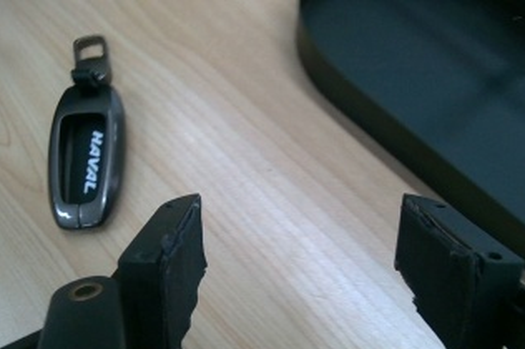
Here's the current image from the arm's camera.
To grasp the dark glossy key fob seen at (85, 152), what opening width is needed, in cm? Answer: 3.9 cm.
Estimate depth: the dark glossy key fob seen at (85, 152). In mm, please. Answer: 197 mm.
